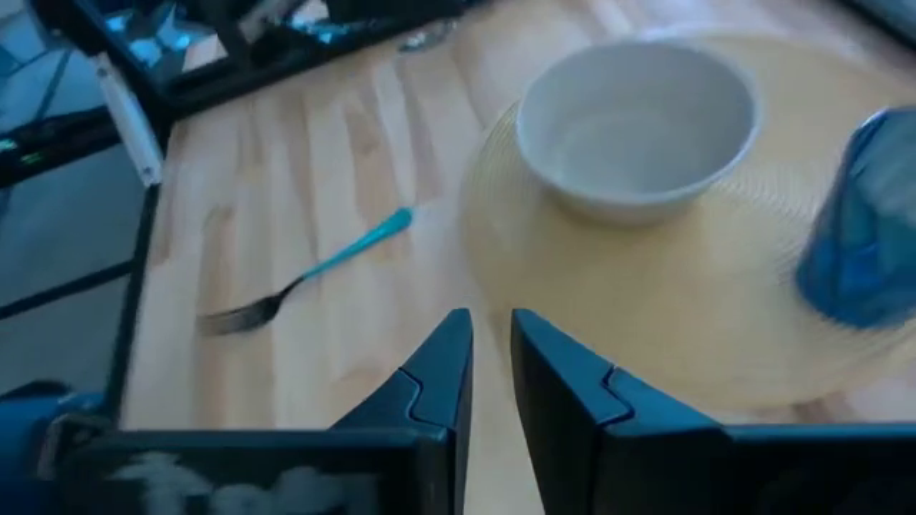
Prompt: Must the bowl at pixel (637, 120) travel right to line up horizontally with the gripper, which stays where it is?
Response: no

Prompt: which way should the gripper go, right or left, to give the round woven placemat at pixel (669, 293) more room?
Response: left

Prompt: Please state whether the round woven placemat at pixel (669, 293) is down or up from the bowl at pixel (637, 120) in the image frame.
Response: down

